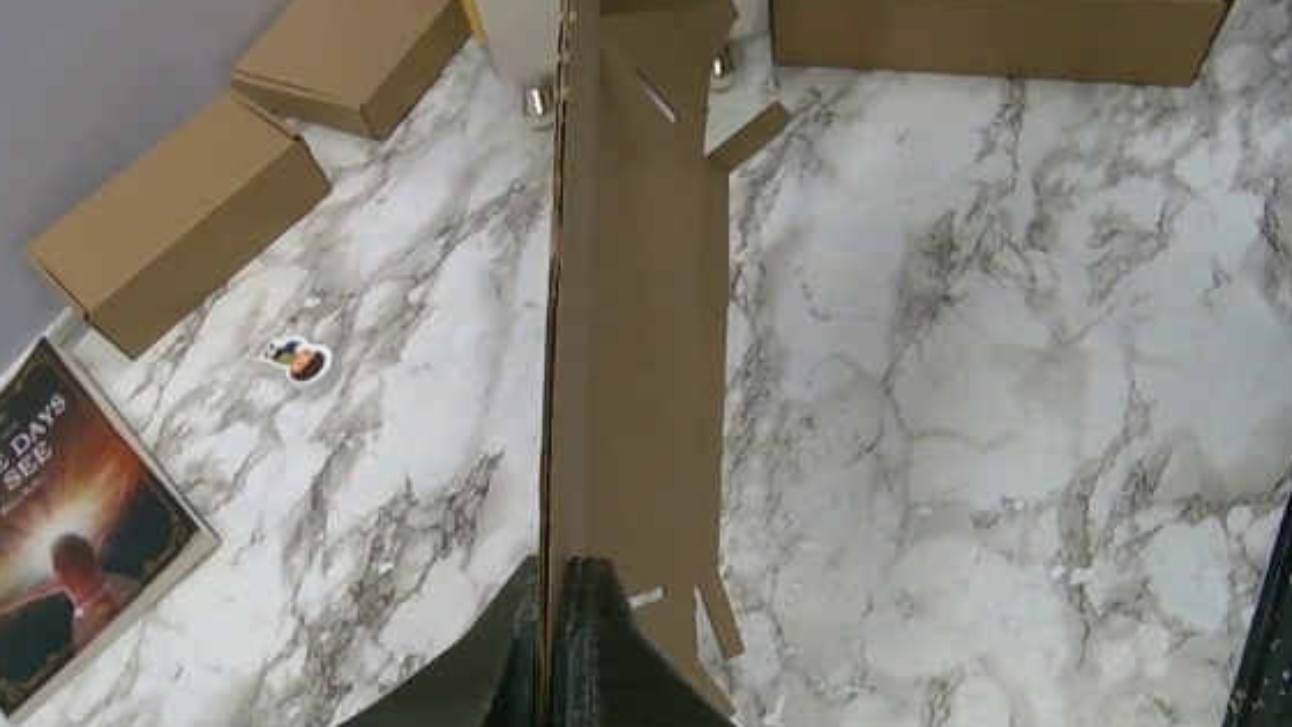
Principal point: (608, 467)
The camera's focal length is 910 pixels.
Q1. how far is the small sticker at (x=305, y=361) from the camera along each axis (x right, y down, z forward)? give three numbers in mm.
A1. -187, -65, 558

Q2. Using a camera-centered coordinate system with x right, y down, z forward, where is the book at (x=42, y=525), in mm?
A2. -342, 35, 542

